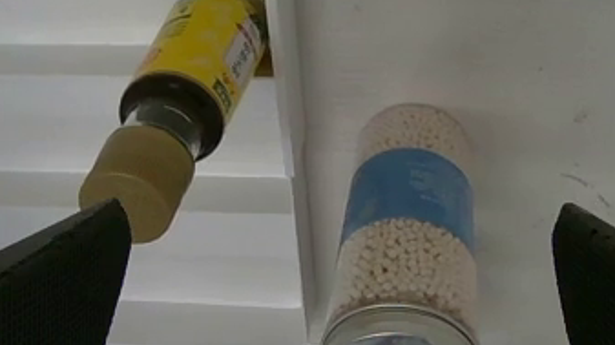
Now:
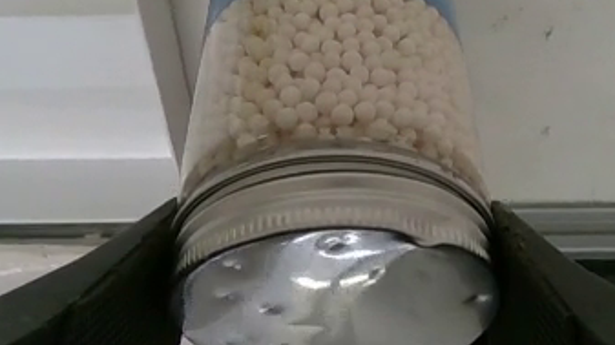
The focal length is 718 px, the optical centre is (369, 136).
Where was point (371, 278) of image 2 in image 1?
moved
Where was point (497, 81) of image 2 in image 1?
[537, 264]
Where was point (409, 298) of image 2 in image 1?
moved
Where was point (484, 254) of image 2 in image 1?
on the gripper
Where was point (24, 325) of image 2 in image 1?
on the gripper
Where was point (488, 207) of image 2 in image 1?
on the gripper
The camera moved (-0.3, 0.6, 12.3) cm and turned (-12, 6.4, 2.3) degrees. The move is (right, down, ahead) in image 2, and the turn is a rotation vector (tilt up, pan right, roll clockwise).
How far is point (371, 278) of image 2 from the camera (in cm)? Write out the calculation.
Same point in image 1: it moved, so can't triangulate
Depth ≈ 11.8 cm
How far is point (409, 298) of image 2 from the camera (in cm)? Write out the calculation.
Same point in image 1: it moved, so can't triangulate
Depth ≈ 12.3 cm
